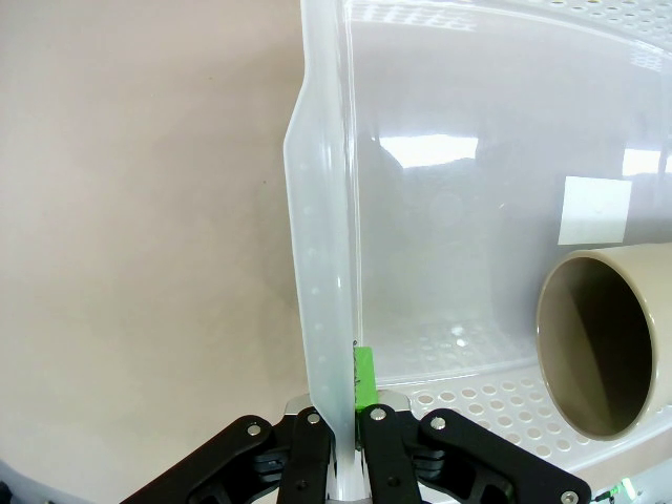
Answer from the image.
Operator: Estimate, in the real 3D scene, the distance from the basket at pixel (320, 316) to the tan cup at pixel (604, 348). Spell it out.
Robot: Seventeen centimetres.
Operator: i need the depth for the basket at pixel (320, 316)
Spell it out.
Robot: Nine centimetres.
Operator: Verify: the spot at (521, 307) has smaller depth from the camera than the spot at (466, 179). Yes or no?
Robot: No.
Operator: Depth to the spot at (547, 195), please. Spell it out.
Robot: Seventeen centimetres.
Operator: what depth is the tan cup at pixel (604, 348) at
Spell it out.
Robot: Seventeen centimetres.
